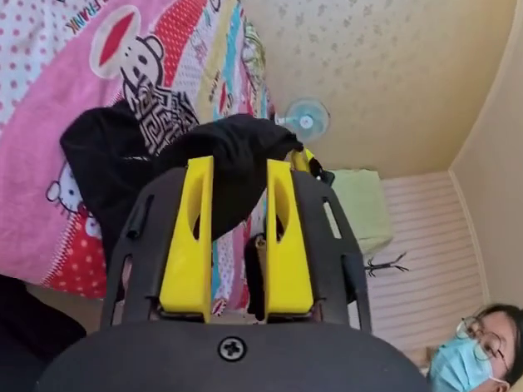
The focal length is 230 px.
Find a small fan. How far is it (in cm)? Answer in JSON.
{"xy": [310, 121], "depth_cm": 177.6}
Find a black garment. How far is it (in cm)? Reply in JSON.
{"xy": [107, 156], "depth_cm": 25.6}
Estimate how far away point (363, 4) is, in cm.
119.6
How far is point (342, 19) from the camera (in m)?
1.31
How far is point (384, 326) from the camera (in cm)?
200.5
